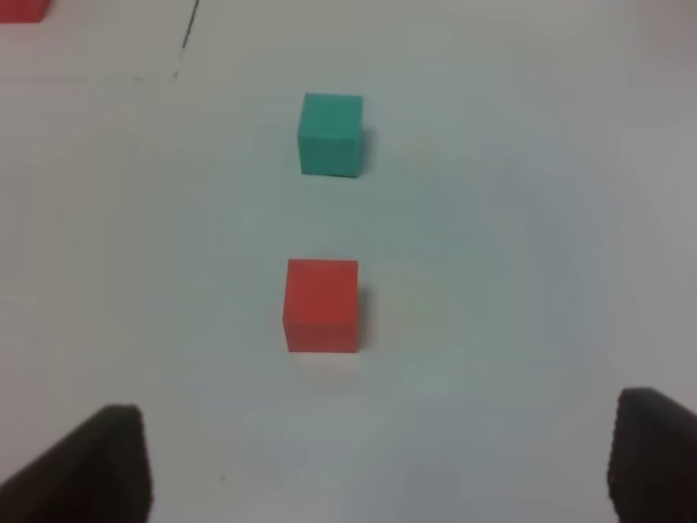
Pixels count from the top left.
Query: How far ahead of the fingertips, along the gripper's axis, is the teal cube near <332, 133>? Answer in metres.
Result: Looks like 0.337 m.
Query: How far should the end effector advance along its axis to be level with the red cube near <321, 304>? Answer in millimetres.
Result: The red cube near <321, 304> is 223 mm ahead.
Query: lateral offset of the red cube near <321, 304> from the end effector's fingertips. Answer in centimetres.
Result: Approximately 1.1 cm left.
